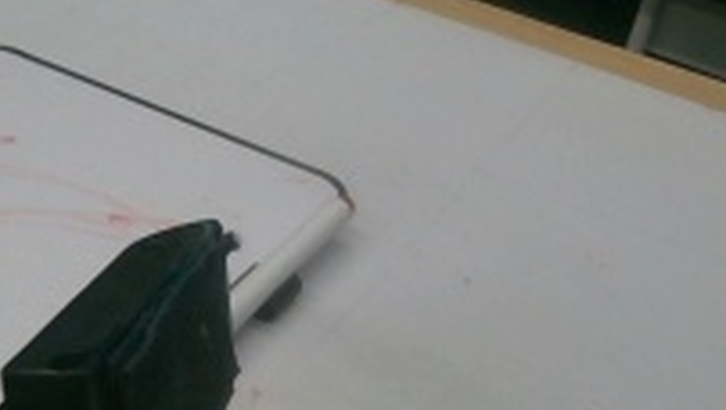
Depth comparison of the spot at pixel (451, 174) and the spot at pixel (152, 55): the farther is the spot at pixel (152, 55).
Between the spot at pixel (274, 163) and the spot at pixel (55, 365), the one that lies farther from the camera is the spot at pixel (274, 163).
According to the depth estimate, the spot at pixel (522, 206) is 32.4 centimeters from the camera.
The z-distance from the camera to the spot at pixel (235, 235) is 28.1 centimeters.
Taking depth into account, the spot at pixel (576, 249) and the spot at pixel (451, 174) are 6.6 centimeters apart.
